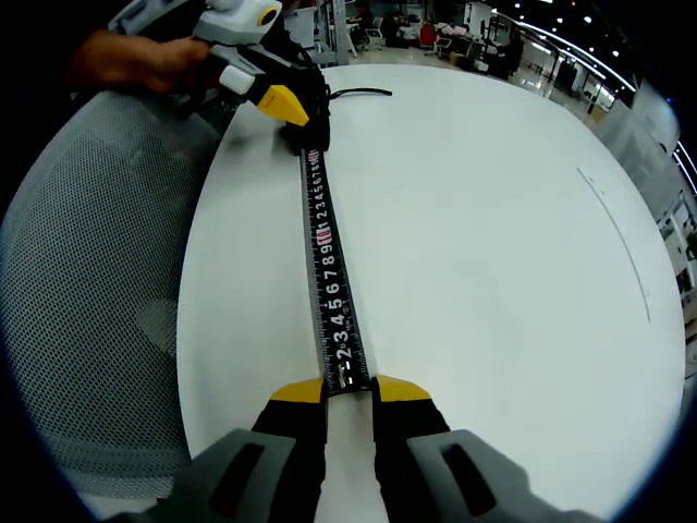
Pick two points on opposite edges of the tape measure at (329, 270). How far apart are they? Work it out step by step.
True span ~ 2.5 cm
Opposite edges: (309, 275), (345, 267)
Span in the image = sqrt((345 - 309)**2 + (275 - 267)**2) = 37 px
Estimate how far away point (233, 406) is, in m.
0.118
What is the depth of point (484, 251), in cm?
16.1
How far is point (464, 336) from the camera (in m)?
0.135
